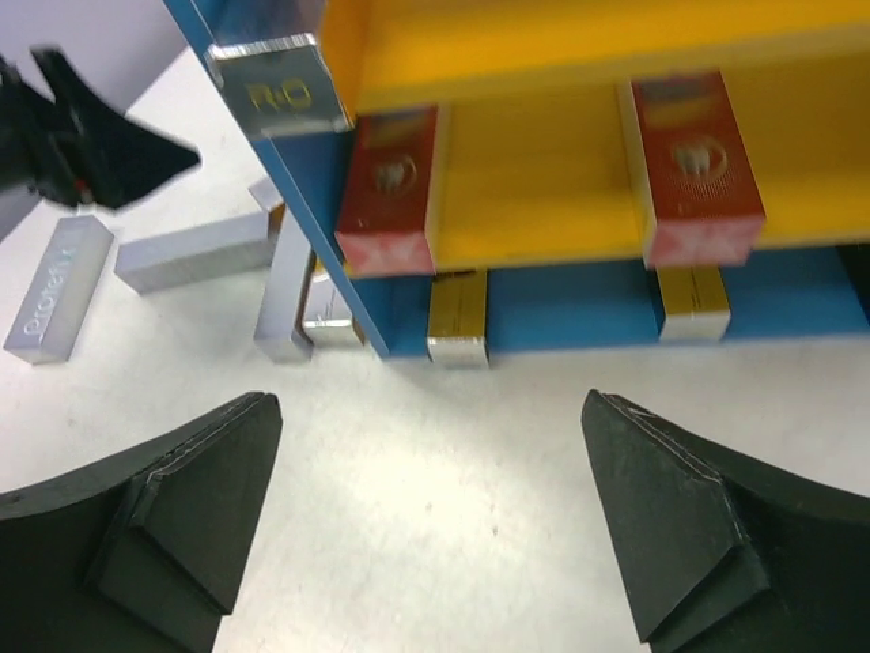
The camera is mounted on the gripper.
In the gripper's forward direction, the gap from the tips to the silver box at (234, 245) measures 0.32 m.
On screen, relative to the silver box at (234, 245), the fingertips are lower.
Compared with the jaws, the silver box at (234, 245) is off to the left.
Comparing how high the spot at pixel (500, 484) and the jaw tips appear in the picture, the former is lower.
